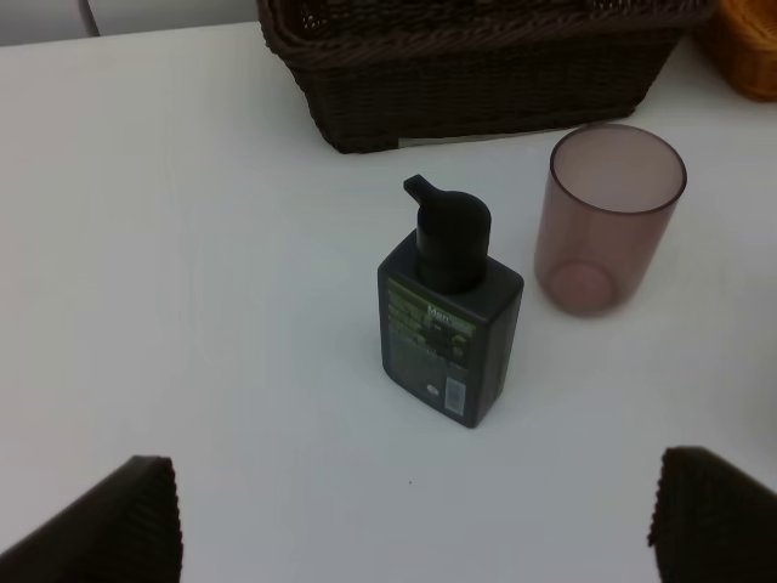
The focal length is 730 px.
From the wrist camera view, how far is the bottle from the fingertips?
[a] 29.0 centimetres [b] 20.3 centimetres
[b] 20.3 centimetres
How far away does the mauve cup sit from the point where this was shot?
[a] 41.0 centimetres [b] 21.0 centimetres
[a] 41.0 centimetres
To grab the mauve cup, do I steer left or right?
[a] left [b] right
[b] right
